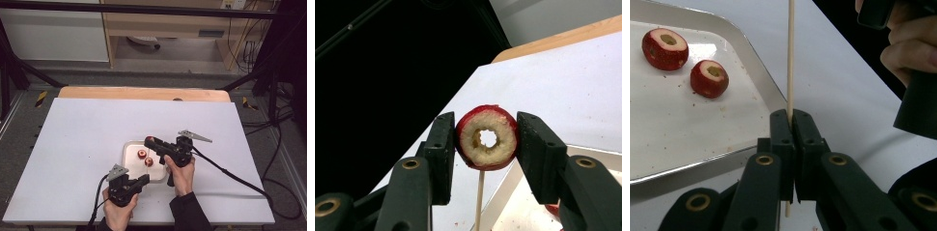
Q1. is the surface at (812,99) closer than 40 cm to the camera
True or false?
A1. True

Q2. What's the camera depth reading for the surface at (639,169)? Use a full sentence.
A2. Judging by eye, the surface at (639,169) is 10.7 cm from the camera.

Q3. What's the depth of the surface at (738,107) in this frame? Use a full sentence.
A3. Relative to the camera, the surface at (738,107) sits at a depth of 17.4 cm.

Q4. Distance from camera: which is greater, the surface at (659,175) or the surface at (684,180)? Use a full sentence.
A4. Of the surface at (659,175) and the surface at (684,180), the more remote from the camera is the surface at (684,180).

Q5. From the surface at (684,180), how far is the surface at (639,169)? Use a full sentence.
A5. The vector from the surface at (684,180) to the surface at (639,169) has a length of 2.5 cm.

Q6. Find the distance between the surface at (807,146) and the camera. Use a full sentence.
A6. The surface at (807,146) is at a depth of 7.4 cm.

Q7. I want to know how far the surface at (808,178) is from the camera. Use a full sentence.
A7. From the viewpoint of this photo, the surface at (808,178) is 7.6 cm away.

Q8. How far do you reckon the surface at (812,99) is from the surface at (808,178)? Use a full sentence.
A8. The estimated distance from the surface at (808,178) to the surface at (812,99) is 18.2 cm.

